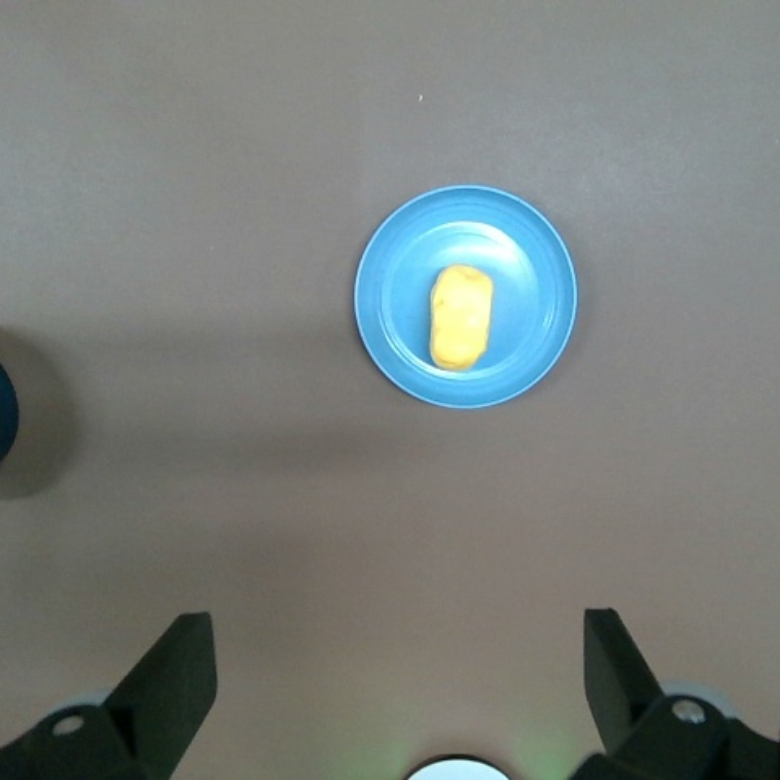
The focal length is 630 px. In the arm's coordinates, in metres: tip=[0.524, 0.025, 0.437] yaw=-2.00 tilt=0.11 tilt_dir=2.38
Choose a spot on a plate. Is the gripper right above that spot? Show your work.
Plate: pixel (475, 226)
Going straight down, the gripper lands at: (439, 361)
Error right in the picture: about 0.033 m
Error up in the picture: about 0.116 m
Picture right, in the arm's axes = (cos(yaw), sin(yaw)) = (cos(-2.00), sin(-2.00)) = (-0.416, -0.909)
Picture up, in the arm's axes = (-sin(yaw), cos(yaw)) = (0.909, -0.416)
Move = error right * picture right + error up * picture up = 0.033 * (-0.416, -0.909) + 0.116 * (0.909, -0.416) = (0.092, -0.078) m
Goal = tip + move = (0.524, 0.025) + (0.092, -0.078) = (0.616, -0.053) m
Length of the move = sqrt(0.092^2 + (-0.078)^2) = 0.121 m
Lined up (within 0.02 m)? 0.121 >= 0.02, so no
